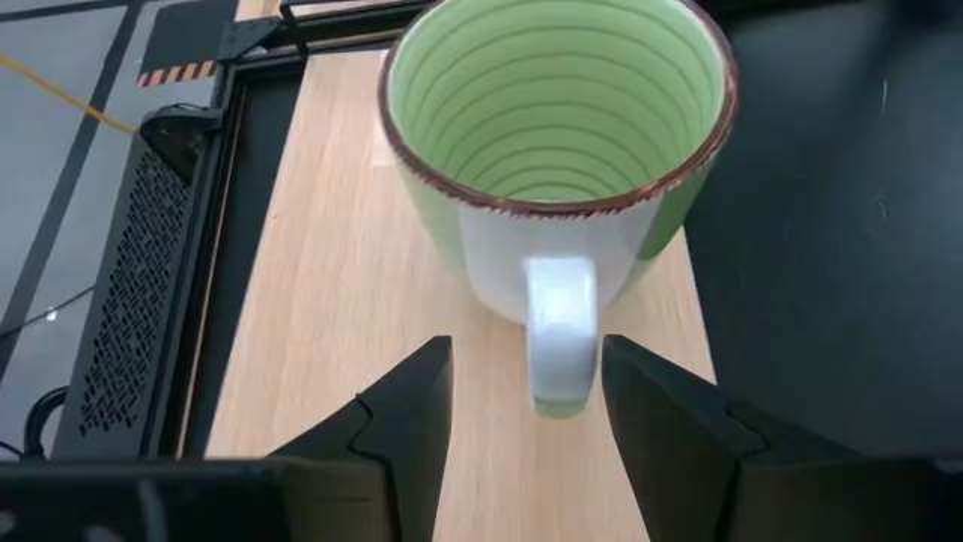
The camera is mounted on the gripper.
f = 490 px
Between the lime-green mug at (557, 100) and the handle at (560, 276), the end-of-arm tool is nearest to the handle.
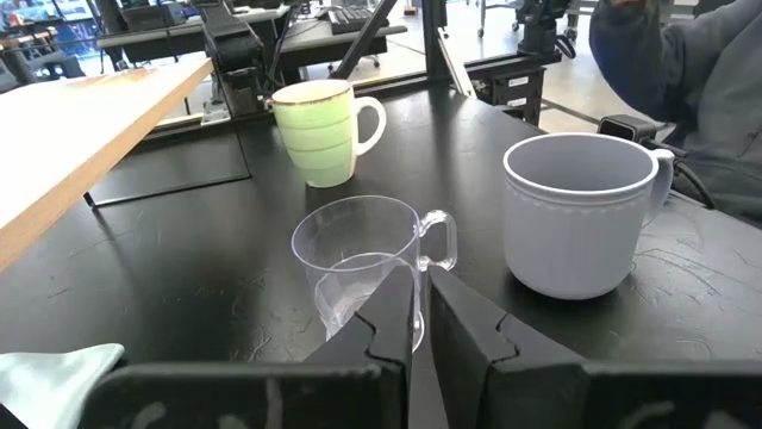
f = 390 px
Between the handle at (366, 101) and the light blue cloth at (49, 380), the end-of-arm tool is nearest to the light blue cloth.
